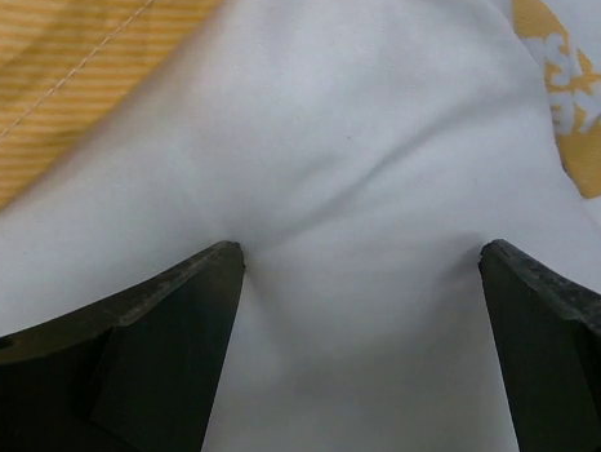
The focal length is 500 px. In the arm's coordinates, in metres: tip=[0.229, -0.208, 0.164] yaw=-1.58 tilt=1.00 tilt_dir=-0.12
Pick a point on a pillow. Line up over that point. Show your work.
Pillow: pixel (350, 124)
Where the gripper would land: (356, 252)
Gap right in the picture ≈ -0.003 m
Gap up in the picture ≈ 0.037 m
Picture right, in the arm's axes = (cos(yaw), sin(yaw)) = (cos(-1.58), sin(-1.58)) = (-0.009, -1.000)
Picture up, in the arm's axes = (-sin(yaw), cos(yaw)) = (1.000, -0.009)
Move = gap right * picture right + gap up * picture up = -0.003 * (-0.009, -1.000) + 0.037 * (1.000, -0.009) = (0.037, 0.003) m
Goal = tip + move = (0.229, -0.208) + (0.037, 0.003) = (0.266, -0.205) m
Length of the move = sqrt(0.037^2 + 0.003^2) = 0.037 m
Lined up to begin with (within 0.02 m)? 0.037 >= 0.02, so no
